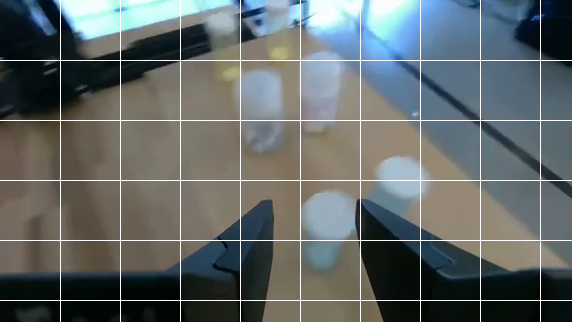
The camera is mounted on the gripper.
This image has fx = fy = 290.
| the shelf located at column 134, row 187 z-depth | 391 mm |
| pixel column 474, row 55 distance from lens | 1995 mm |
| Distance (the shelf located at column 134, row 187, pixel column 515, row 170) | 1660 mm |
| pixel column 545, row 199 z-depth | 1314 mm |
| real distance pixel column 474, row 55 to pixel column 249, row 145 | 2300 mm |
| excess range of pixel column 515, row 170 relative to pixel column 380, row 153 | 1164 mm |
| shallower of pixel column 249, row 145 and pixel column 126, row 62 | Pixel column 249, row 145 |
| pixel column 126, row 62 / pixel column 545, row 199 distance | 1702 mm |
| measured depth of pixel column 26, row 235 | 348 mm |
